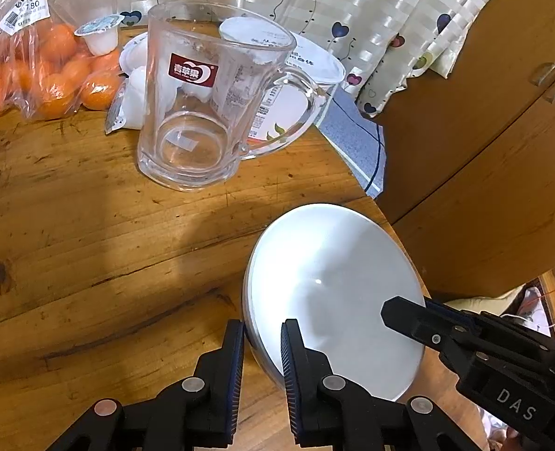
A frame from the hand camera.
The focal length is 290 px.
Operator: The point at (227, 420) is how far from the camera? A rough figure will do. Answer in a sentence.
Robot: The point at (227, 420) lies at roughly 6cm from the camera.
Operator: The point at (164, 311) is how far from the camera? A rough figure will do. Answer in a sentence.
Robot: The point at (164, 311) lies at roughly 15cm from the camera.
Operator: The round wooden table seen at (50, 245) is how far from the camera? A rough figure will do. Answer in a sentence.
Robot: The round wooden table seen at (50, 245) lies at roughly 14cm from the camera.
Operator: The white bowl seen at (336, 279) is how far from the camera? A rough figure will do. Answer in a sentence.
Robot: The white bowl seen at (336, 279) lies at roughly 17cm from the camera.
